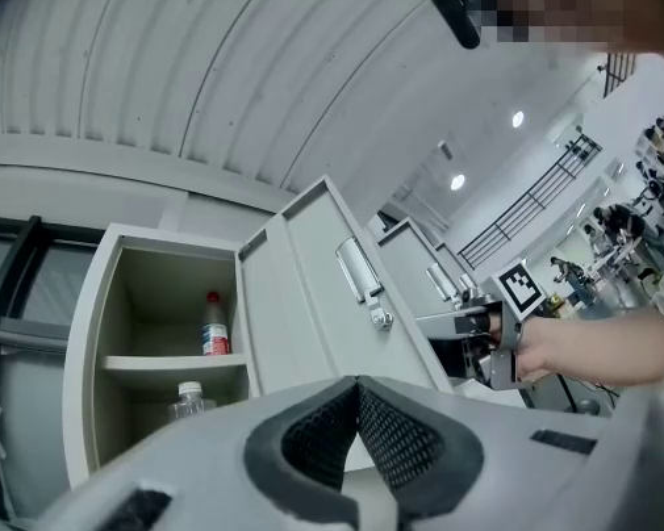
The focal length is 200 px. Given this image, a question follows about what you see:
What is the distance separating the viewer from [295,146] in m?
1.261

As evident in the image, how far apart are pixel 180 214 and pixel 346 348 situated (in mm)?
1142

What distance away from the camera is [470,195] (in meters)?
5.402

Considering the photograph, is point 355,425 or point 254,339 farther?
point 254,339

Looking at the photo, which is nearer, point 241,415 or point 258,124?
point 241,415

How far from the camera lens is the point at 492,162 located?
4.488 metres

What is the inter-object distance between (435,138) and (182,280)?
1.602m

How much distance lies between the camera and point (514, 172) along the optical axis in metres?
4.290

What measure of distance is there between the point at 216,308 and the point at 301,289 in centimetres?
36.7

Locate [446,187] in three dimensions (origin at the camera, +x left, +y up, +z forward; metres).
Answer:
(-3.196, 2.289, 4.911)

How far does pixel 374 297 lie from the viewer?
0.209 meters

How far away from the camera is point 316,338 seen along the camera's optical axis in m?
0.233

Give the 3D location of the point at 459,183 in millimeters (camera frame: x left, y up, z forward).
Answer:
(-3671, 2487, 4912)

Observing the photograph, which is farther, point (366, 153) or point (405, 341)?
point (366, 153)

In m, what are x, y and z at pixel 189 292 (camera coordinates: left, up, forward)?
(0.371, -0.065, 0.463)

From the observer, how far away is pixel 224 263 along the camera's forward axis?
430 millimetres

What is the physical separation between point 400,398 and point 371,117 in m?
1.604

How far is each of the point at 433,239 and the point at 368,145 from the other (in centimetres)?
510.4

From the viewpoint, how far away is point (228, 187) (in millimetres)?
1141

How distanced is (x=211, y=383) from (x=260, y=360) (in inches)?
6.82

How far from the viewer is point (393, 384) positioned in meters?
0.091

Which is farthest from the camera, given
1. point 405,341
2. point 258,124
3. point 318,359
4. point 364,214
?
point 364,214

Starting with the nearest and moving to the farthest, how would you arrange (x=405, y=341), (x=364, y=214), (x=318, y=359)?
1. (x=405, y=341)
2. (x=318, y=359)
3. (x=364, y=214)
